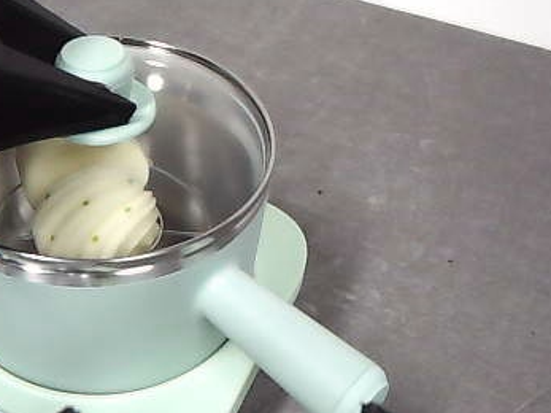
### What's the camera depth reading for the point at (94, 111)?
A: 279 mm
B: 159 mm
A: 279 mm

### Let me know the depth of the pleated bun seen at (96, 216).
A: 170 mm
B: 1025 mm
C: 563 mm
D: 309 mm
D: 309 mm

### Which is the closer of the two, the point at (267, 38) or the smooth bun seen at (56, 164)?
A: the smooth bun seen at (56, 164)
B: the point at (267, 38)
A: the smooth bun seen at (56, 164)

### Estimate the distance between the camera and the steamer seen at (96, 310).
A: 190 mm
B: 278 mm
C: 405 mm
B: 278 mm

### the point at (115, 2) vs the point at (108, 177), which is further away
A: the point at (108, 177)
B: the point at (115, 2)
B: the point at (115, 2)

